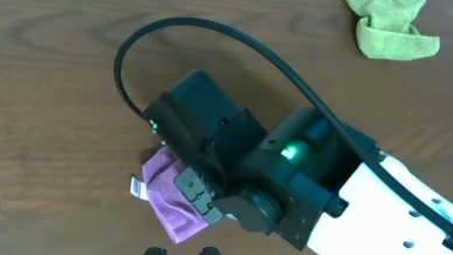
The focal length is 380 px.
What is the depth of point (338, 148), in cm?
24.0
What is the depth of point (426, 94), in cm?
69.4
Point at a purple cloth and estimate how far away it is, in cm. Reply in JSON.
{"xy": [182, 222], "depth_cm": 46.0}
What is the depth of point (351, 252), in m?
0.220
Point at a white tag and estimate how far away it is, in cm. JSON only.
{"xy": [138, 189], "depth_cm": 48.9}
